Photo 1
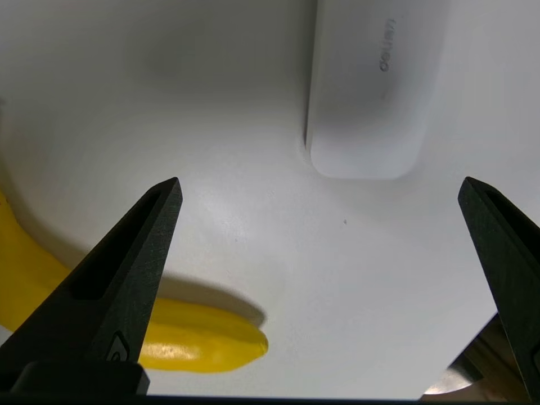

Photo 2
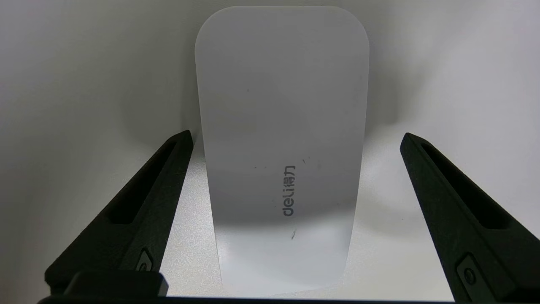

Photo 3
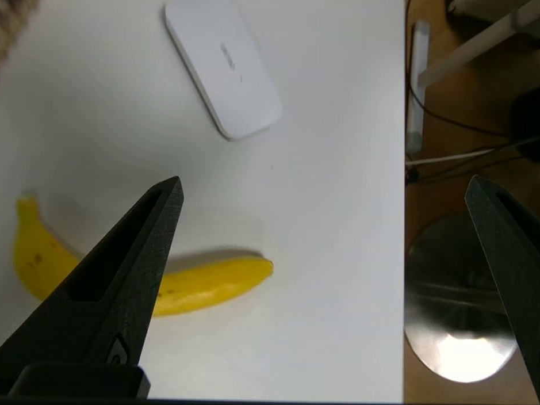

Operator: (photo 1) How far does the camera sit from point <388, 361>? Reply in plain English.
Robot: I'd estimate 278 mm.
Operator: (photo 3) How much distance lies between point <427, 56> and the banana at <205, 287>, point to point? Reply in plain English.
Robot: About 1359 mm, straight-line.
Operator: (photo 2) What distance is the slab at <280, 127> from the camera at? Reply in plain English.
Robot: It's about 96 mm away.
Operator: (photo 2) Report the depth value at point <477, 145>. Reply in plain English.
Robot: That's 150 mm.
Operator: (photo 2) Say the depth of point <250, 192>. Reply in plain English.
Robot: About 104 mm from the camera.
